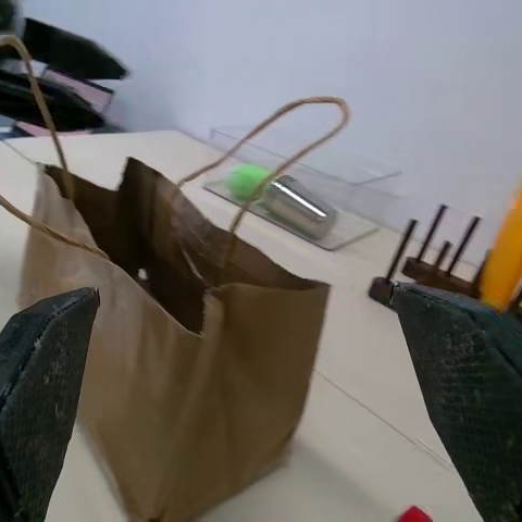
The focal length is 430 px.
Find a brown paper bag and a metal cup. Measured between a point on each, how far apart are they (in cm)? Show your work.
Brown paper bag: at (174, 382), depth ≈ 17.4 cm
Metal cup: at (298, 208), depth ≈ 57.9 cm
Gap in the image plane ≈ 18.7 cm
Depth gap = 57.9 − 17.4 = 40.5 cm
Straight-line distance = √(gap in the image plane² + depth gap²) = √(18.7² + 40.5²) = 44.6 cm
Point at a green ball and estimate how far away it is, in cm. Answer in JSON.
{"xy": [245, 181], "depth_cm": 61.5}
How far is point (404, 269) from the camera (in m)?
0.53
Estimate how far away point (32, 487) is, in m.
0.07
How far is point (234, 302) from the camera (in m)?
0.16
